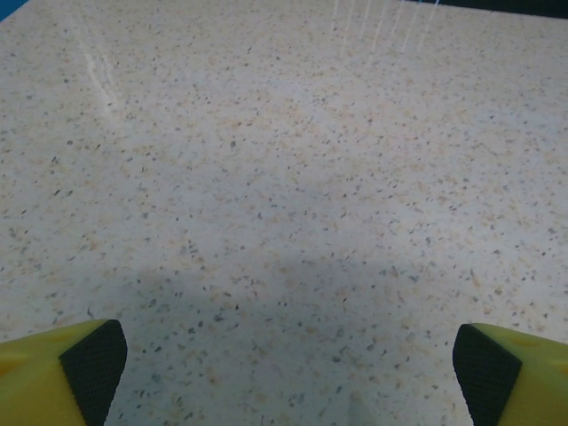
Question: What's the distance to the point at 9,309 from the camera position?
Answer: 15.0 cm

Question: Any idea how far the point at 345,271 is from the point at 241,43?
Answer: 22.0 cm

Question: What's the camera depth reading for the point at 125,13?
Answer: 31.3 cm

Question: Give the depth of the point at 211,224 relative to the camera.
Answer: 18.1 cm

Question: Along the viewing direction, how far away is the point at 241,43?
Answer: 29.1 cm

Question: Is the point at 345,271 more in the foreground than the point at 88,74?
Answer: yep

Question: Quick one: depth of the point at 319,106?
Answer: 24.5 cm

